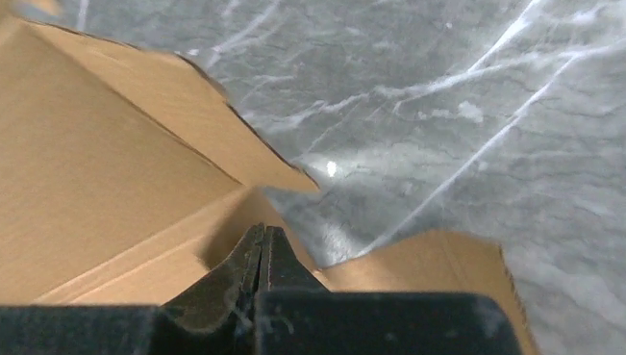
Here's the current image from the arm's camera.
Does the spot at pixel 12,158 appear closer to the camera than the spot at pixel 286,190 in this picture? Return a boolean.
true
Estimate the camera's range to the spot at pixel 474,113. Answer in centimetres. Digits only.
14.5
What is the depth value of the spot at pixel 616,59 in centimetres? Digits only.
12.8
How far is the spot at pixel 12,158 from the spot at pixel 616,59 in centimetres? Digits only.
18.6
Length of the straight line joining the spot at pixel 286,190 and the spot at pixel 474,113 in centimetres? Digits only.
7.8
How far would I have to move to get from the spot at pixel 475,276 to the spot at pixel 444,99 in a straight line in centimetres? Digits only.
6.2
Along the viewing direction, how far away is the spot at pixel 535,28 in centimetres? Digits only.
13.5
